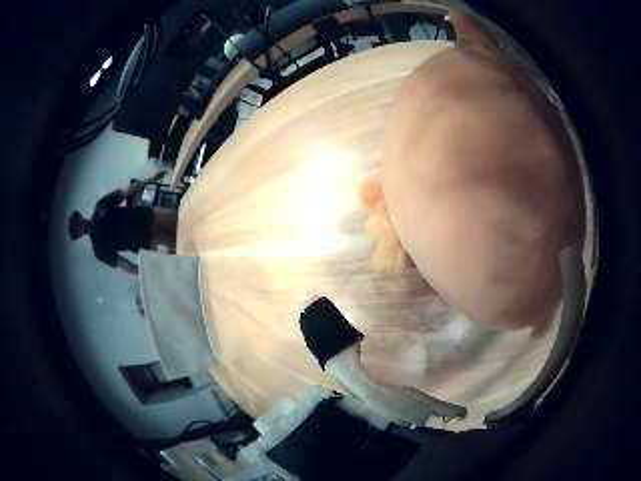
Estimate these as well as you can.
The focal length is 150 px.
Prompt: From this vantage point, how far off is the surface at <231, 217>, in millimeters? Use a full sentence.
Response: From where the picture was taken, the surface at <231, 217> is about 230mm away.

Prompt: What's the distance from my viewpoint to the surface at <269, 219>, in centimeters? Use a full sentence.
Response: Along the camera's viewing axis, the surface at <269, 219> is 17cm out.

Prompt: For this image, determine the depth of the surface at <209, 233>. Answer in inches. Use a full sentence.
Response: The depth of the surface at <209, 233> is 11in.

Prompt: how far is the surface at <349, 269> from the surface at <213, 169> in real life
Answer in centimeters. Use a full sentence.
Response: The surface at <213, 169> and the surface at <349, 269> are 41cm apart.

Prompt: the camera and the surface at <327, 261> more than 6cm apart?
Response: Yes.

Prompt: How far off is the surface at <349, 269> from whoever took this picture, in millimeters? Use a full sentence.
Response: The surface at <349, 269> lies at roughly 120mm from the camera.

